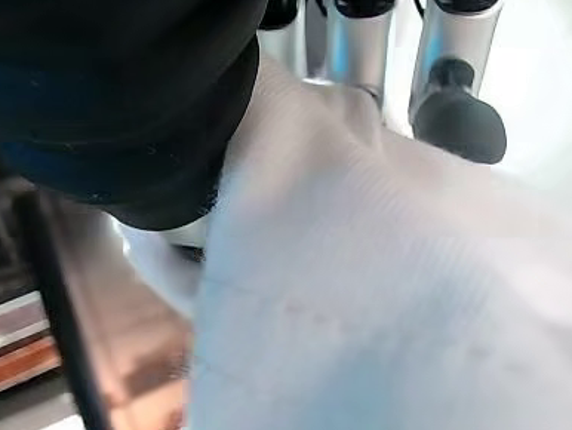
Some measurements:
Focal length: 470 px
Checking: how far is point column 51, row 171 from point column 208, row 60 (centimetres)?
3.0 centimeters.
Looking at this photo, what's the depth of point column 369, row 362?
Options: 3.8 centimeters | 11.9 centimeters | 6.7 centimeters
6.7 centimeters
Estimate how far point column 369, row 362 lies from point column 289, row 364 in the physical scene. [centimetres]
1.2 centimeters.
Guess how far point column 208, row 417 is from the lens.
Options: 0.8 centimeters | 7.0 centimeters | 3.5 centimeters | 1.7 centimeters
7.0 centimeters
Work out how far point column 208, row 60 is from the camera's viewpoint.
Options: 0.8 centimeters | 3.2 centimeters | 1.6 centimeters | 6.4 centimeters
6.4 centimeters
What's the camera depth reading for point column 51, row 171?
Options: 7.1 centimeters | 3.5 centimeters | 5.0 centimeters | 10.2 centimeters
7.1 centimeters
From this vantage point, how far off is point column 177, row 187?
Options: 7.6 centimeters | 14.9 centimeters
7.6 centimeters
How far from point column 208, row 417 is point column 174, row 205?
Options: 3.5 centimeters | 7.0 centimeters
3.5 centimeters
